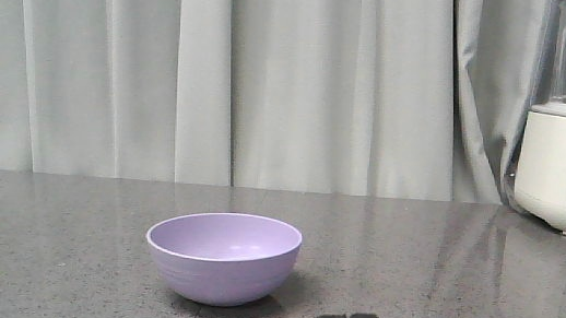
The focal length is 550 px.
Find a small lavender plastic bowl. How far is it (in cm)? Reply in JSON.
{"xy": [204, 262], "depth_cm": 42.6}
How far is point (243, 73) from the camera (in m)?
0.900
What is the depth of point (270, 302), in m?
0.497
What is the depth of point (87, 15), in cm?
87.3
